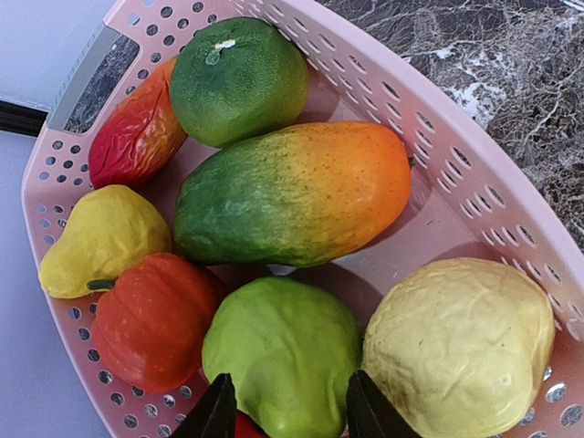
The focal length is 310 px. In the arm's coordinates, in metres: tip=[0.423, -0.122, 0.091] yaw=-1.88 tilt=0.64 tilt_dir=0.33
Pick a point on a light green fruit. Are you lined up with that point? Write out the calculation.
Light green fruit: at (283, 356)
Going straight down, the gripper lands at: (291, 386)
Error right in the image ~ -0.004 m
Error up in the image ~ 0.009 m
Image right, in the arm's axes = (cos(yaw), sin(yaw)) = (cos(-1.88), sin(-1.88)) = (-0.304, -0.953)
Image up, in the arm's axes = (-sin(yaw), cos(yaw)) = (0.953, -0.304)
Move = error right * image right + error up * image up = -0.004 * (-0.304, -0.953) + 0.009 * (0.953, -0.304) = (0.010, 0.001) m
New position = tip + move = (0.423, -0.122) + (0.010, 0.001) = (0.433, -0.121) m
Length of the move = sqrt(0.010**2 + 0.001**2) = 0.010 m
Lined up (within 0.02 m)? 0.010 < 0.02, so yes
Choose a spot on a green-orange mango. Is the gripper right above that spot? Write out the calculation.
Green-orange mango: at (292, 192)
Going straight down, the gripper lands at: (291, 386)
Error right in the image ~ -0.006 m
Error up in the image ~ 0.066 m
Image right, in the arm's axes = (cos(yaw), sin(yaw)) = (cos(-1.88), sin(-1.88)) = (-0.304, -0.953)
Image up, in the arm's axes = (-sin(yaw), cos(yaw)) = (0.953, -0.304)
Move = error right * image right + error up * image up = -0.006 * (-0.304, -0.953) + 0.066 * (0.953, -0.304) = (0.065, -0.014) m
New position = tip + move = (0.423, -0.122) + (0.065, -0.014) = (0.488, -0.136) m
Length of the move = sqrt(0.065**2 + (-0.014)**2) = 0.066 m
Lined up (within 0.02 m)? 0.066 >= 0.02, so no
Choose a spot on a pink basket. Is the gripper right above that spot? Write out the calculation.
Pink basket: at (438, 119)
Going straight down, the gripper lands at: (291, 386)
Error right in the image ~ 0.047 m
Error up in the image ~ 0.078 m
Image right, in the arm's axes = (cos(yaw), sin(yaw)) = (cos(-1.88), sin(-1.88)) = (-0.304, -0.953)
Image up, in the arm's axes = (-sin(yaw), cos(yaw)) = (0.953, -0.304)
Move = error right * image right + error up * image up = 0.047 * (-0.304, -0.953) + 0.078 * (0.953, -0.304) = (0.060, -0.069) m
New position = tip + move = (0.423, -0.122) + (0.060, -0.069) = (0.483, -0.191) m
Length of the move = sqrt(0.060**2 + (-0.069)**2) = 0.091 m
Lined up (within 0.02 m)? 0.091 >= 0.02, so no
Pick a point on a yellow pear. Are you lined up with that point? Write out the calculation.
Yellow pear: at (100, 239)
Going straight down, the gripper lands at: (291, 386)
Error right in the image ~ -0.119 m
Error up in the image ~ 0.050 m
Image right, in the arm's axes = (cos(yaw), sin(yaw)) = (cos(-1.88), sin(-1.88)) = (-0.304, -0.953)
Image up, in the arm's axes = (-sin(yaw), cos(yaw)) = (0.953, -0.304)
Move = error right * image right + error up * image up = -0.119 * (-0.304, -0.953) + 0.050 * (0.953, -0.304) = (0.084, 0.098) m
New position = tip + move = (0.423, -0.122) + (0.084, 0.098) = (0.507, -0.024) m
Length of the move = sqrt(0.084**2 + 0.098**2) = 0.129 m
Lined up (within 0.02 m)? 0.129 >= 0.02, so no
